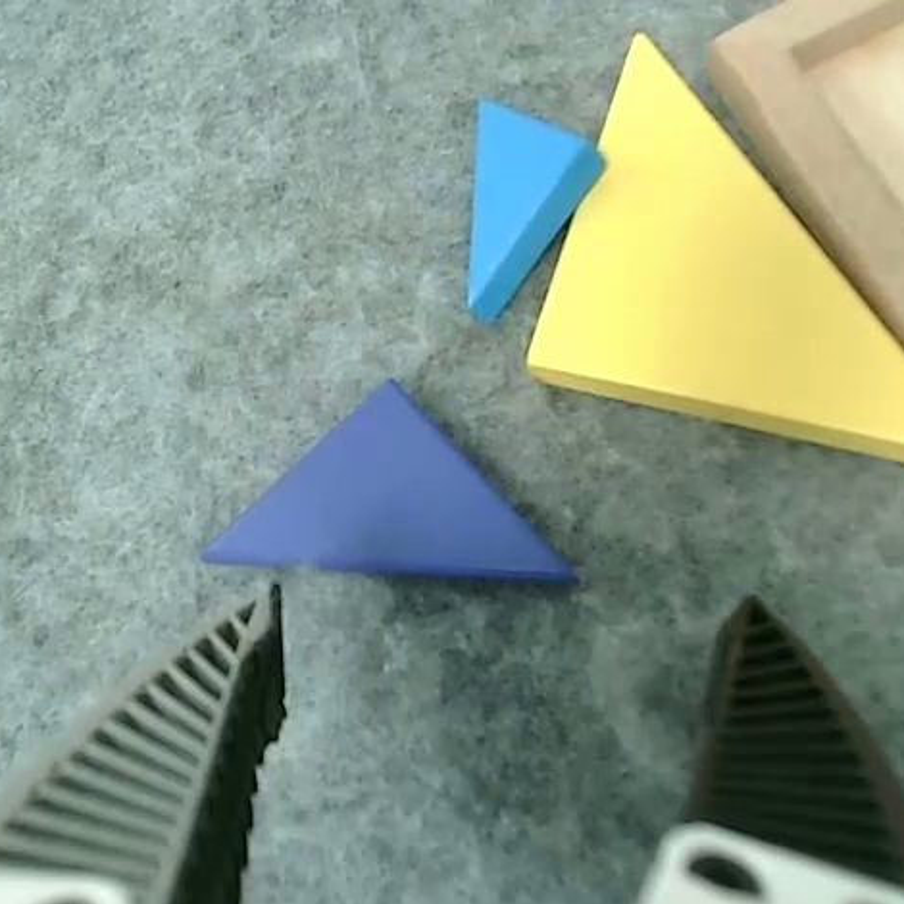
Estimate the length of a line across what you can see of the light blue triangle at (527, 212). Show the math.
Real size ~ 1.8 cm
Edge pixels: (472, 209), (572, 215)
Apparent size = sqrt((572 - 472)**2 + (215 - 209)**2) = 100 px
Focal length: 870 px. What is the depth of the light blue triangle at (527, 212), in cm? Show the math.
Distance from the camera = focal length * real size / apparent size = 870 * 1.8 / 100 = 15.7 cm
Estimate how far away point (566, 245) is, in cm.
15.5
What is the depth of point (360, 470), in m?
0.151
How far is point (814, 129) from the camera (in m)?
0.148
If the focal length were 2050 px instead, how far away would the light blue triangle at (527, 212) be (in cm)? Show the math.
Distance from the camera = focal length * real size / apparent size = 2050 * 1.8 / 100 = 36.9 cm
